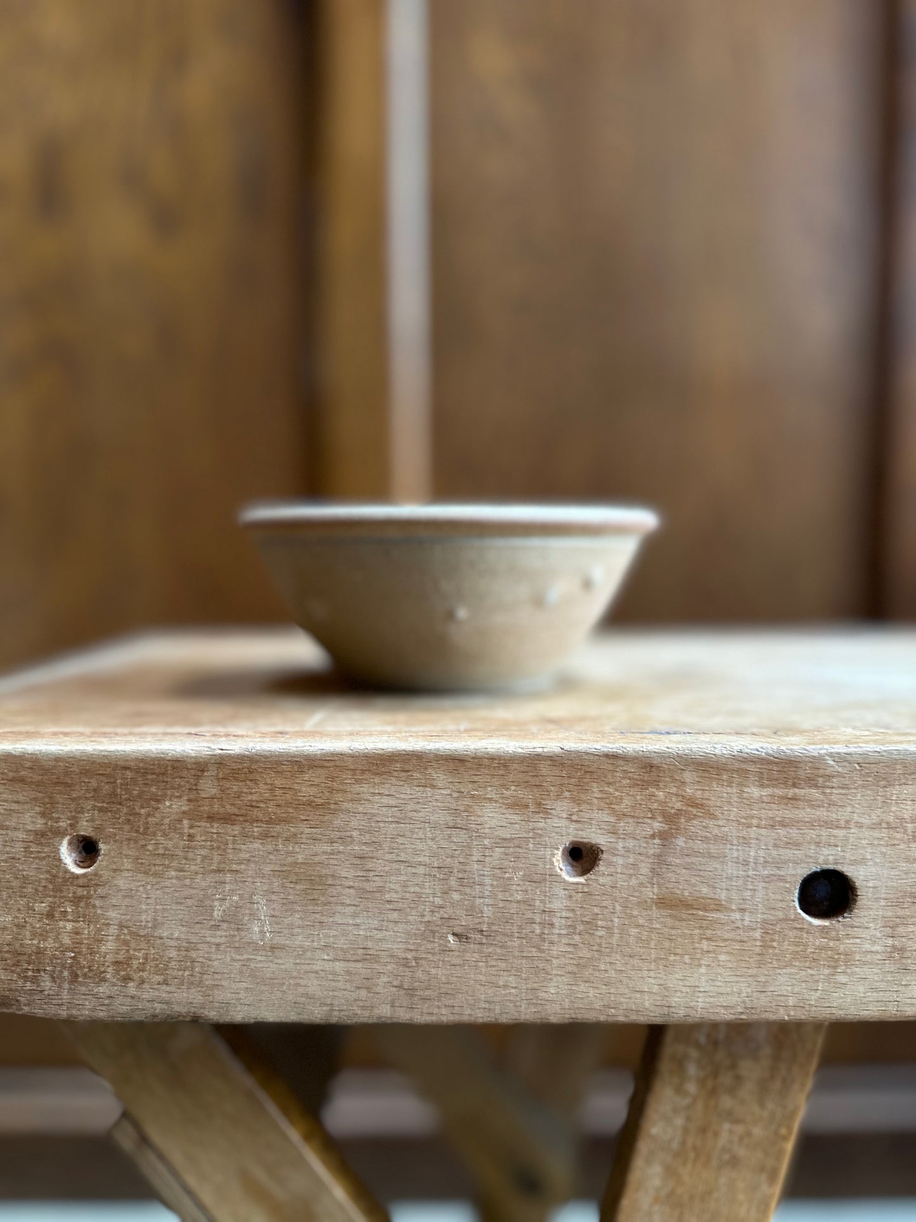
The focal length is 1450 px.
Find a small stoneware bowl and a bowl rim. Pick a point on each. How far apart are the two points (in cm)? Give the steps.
Small stoneware bowl: pixel (449, 582), depth ≈ 48.3 cm
Bowl rim: pixel (447, 519), depth ≈ 47.2 cm
Gap across the image ≈ 2.1 cm
Depth gap = 48.3 - 47.2 = 1.1 cm
Distance = √(gap across the image² + depth gap²) = √(2.1² + 1.1²) = 2.4 cm
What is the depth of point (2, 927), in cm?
40.4
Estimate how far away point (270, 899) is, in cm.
40.3
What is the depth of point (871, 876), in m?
0.403
